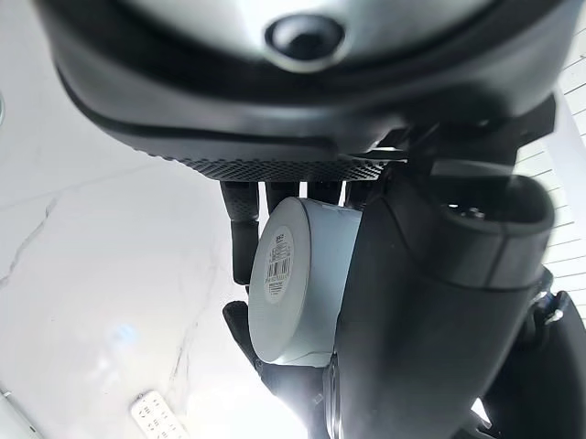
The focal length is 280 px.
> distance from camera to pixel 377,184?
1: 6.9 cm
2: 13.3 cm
1
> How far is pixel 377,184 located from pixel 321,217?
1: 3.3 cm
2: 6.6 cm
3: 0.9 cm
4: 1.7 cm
1
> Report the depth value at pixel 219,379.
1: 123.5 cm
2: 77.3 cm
2
